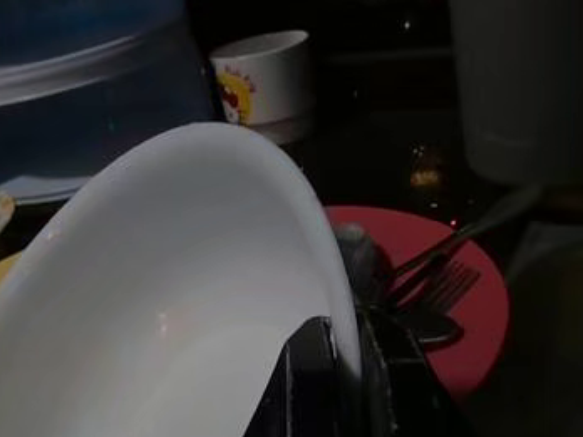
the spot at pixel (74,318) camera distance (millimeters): 184
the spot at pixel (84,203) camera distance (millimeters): 178
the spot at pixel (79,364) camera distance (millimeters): 183
